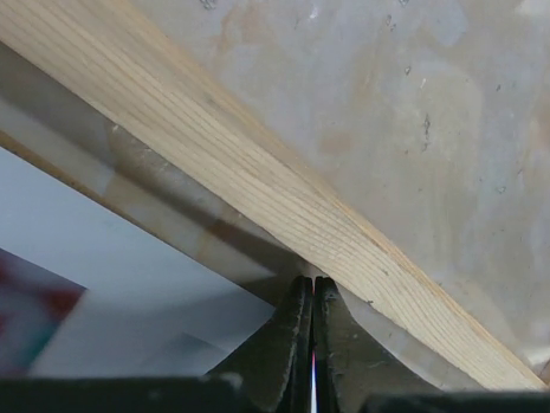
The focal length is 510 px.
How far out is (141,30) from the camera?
0.103 meters

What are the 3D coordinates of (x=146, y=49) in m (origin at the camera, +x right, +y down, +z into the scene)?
(-0.025, -0.031, 0.103)

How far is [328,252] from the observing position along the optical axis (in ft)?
0.452

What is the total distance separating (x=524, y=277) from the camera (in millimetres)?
219

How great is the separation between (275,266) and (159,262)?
0.034m

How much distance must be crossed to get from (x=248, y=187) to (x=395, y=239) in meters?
0.066

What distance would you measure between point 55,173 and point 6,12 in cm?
3.1

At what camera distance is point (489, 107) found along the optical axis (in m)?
0.170

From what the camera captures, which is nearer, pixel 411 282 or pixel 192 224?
pixel 192 224

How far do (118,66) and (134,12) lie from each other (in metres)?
0.011

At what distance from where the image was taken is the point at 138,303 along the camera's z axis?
12.2cm

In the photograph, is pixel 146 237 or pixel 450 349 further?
pixel 450 349

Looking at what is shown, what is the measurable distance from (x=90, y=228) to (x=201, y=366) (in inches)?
1.93

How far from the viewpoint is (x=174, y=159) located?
0.377 ft

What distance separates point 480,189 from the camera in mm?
182

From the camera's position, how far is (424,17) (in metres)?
0.143

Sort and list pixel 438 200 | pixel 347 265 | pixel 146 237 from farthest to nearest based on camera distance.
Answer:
1. pixel 438 200
2. pixel 347 265
3. pixel 146 237

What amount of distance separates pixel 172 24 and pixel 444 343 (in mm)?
134

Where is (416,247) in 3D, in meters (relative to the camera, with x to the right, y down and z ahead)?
(0.049, 0.014, 0.175)

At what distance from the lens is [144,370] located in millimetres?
128

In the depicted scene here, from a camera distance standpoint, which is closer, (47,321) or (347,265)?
(47,321)

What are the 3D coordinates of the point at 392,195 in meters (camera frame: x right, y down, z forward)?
(0.037, -0.003, 0.160)

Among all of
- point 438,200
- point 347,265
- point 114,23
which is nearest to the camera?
point 114,23
